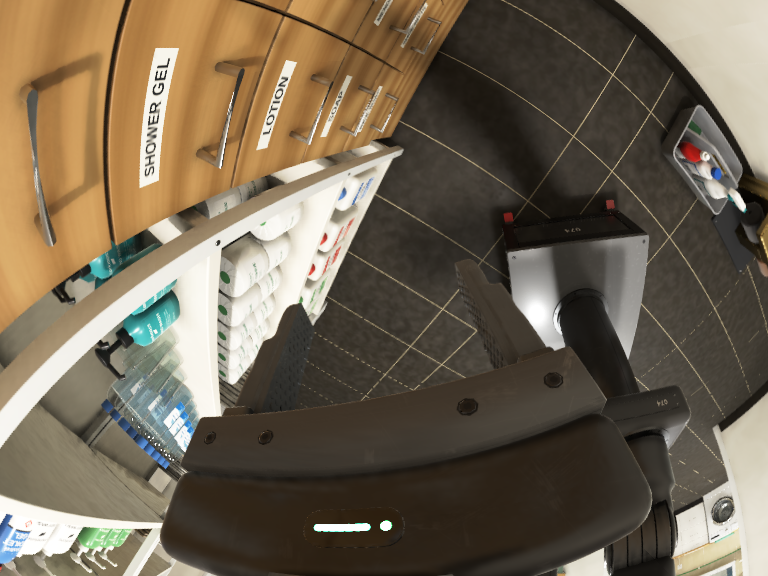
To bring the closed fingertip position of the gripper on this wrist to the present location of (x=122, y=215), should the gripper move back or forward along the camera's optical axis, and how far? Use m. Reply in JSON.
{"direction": "forward", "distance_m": 0.020}

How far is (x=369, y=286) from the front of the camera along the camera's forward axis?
1355 millimetres

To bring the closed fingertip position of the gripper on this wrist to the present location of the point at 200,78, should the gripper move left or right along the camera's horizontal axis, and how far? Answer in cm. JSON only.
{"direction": "left", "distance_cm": 15.4}

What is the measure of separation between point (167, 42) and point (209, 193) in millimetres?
187

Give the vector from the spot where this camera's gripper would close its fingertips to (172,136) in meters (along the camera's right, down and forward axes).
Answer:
(-0.182, -0.137, 0.028)

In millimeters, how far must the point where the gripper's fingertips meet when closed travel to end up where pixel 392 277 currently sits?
1138

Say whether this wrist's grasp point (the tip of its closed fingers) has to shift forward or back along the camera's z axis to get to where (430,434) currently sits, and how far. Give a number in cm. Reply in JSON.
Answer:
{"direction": "back", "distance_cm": 10.0}

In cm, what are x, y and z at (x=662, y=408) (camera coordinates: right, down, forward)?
(48.7, 21.1, 31.1)

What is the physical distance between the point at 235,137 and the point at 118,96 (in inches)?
6.35

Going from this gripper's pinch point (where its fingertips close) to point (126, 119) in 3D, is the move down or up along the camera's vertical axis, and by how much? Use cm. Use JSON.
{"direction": "up", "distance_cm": 12.9}

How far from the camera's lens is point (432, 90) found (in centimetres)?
83.7

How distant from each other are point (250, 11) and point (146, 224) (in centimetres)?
22.0

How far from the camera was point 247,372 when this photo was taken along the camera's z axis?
1.119 m

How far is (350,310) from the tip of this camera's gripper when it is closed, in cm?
133.2

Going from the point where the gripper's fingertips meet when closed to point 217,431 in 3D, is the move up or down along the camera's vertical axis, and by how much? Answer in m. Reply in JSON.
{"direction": "down", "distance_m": 0.036}

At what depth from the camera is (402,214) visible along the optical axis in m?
1.122

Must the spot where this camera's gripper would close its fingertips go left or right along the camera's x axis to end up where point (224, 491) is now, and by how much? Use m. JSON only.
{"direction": "left", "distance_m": 0.036}

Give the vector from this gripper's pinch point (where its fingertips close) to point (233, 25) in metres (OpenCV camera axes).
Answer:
(-0.126, -0.229, -0.002)

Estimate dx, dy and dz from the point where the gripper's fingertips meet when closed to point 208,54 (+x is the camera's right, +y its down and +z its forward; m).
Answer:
(-0.144, -0.200, 0.001)

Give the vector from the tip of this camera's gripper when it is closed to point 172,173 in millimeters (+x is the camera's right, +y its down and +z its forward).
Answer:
(-198, -113, 55)
